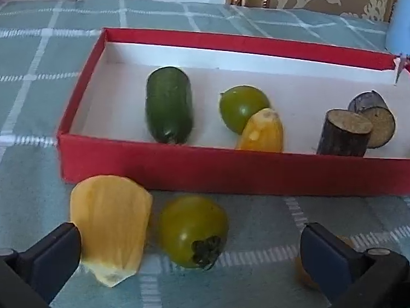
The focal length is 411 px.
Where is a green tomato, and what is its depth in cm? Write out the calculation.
Position in the image: (194, 230)
Endpoints: (185, 268), (198, 195)
Apparent size = sqrt((198 - 185)^2 + (268 - 195)^2) = 74 px
Real size ≈ 3.4 cm
Distance = focal length * real size / apparent size = 411 * 3.4 / 74 = 18.9 cm
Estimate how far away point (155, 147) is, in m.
0.217
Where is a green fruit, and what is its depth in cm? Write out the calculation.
Position in the image: (240, 106)
Endpoints: (223, 121), (257, 88)
Apparent size = sqrt((257 - 223)^2 + (121 - 88)^2) = 47 px
Real size ≈ 3.3 cm
Distance = focal length * real size / apparent size = 411 * 3.3 / 47 = 28.9 cm
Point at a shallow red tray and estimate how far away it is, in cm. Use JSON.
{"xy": [251, 172], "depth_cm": 22.9}
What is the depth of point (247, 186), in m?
0.236
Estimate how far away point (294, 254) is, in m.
0.206
